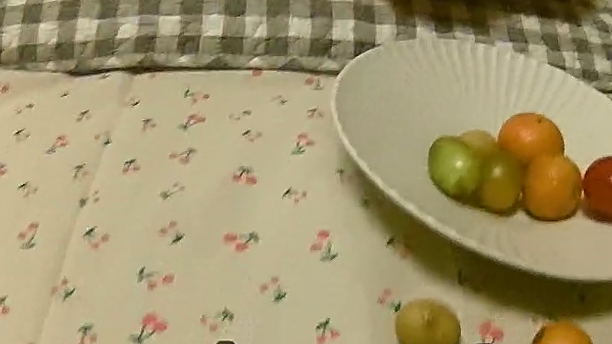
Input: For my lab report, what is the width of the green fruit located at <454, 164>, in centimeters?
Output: Approx. 3cm
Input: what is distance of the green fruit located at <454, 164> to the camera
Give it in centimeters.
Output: Approx. 28cm
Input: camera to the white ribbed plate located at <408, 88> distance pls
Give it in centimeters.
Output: Approx. 33cm
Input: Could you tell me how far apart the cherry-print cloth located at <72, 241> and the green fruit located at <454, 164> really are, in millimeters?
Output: Approx. 191mm
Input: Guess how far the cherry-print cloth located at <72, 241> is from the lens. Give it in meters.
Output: Approx. 0.25m
